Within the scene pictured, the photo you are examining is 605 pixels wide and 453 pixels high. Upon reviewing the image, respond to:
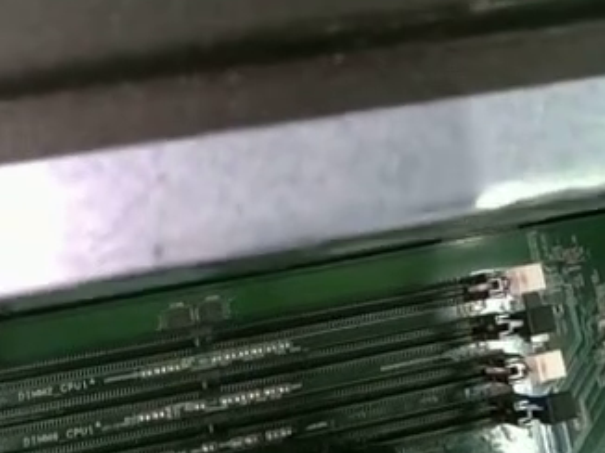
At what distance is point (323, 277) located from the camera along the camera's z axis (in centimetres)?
18.9

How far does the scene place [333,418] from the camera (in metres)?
0.18

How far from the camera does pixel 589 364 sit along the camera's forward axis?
0.638 feet

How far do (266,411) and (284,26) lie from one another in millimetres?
155

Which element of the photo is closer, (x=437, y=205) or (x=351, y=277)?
(x=437, y=205)

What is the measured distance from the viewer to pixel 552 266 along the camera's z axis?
19.7 centimetres

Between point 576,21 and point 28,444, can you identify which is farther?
point 28,444

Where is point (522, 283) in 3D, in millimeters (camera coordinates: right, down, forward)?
(53, 14, 178)

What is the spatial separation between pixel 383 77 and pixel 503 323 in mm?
155

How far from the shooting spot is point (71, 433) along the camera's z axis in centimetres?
17.7

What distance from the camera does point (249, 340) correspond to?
18.4 centimetres

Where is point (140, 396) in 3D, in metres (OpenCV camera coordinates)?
(-0.039, 0.041, 0.180)

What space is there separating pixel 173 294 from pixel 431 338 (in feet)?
0.22

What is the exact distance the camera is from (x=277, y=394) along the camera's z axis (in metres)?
0.18

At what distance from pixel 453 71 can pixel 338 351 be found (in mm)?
151

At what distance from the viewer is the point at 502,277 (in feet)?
0.60

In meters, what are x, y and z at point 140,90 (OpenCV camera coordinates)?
(-0.008, -0.007, 0.038)

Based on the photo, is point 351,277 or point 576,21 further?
point 351,277

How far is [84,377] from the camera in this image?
179mm
